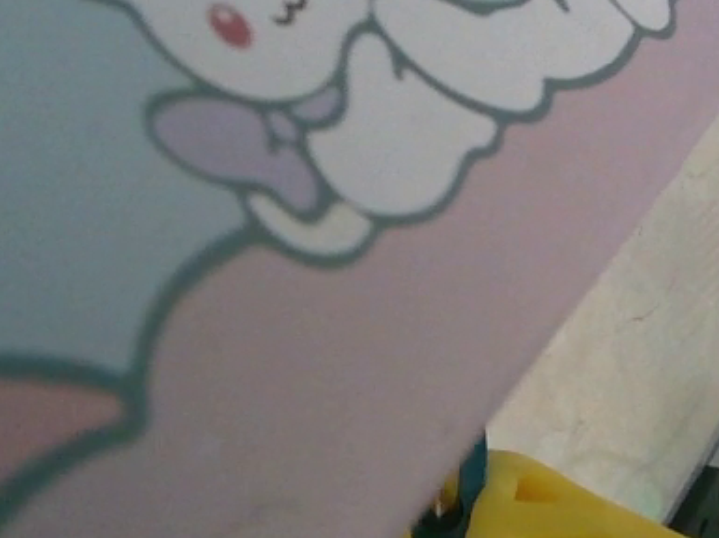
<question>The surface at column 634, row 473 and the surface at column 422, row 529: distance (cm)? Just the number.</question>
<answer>31.3</answer>
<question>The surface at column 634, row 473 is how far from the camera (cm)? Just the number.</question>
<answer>35.0</answer>
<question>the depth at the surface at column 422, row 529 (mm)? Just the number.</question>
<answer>74</answer>
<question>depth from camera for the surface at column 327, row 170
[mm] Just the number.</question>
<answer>54</answer>
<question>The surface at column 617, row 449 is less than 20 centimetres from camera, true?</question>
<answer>Nope</answer>
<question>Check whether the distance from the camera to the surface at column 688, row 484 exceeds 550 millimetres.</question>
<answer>Nope</answer>
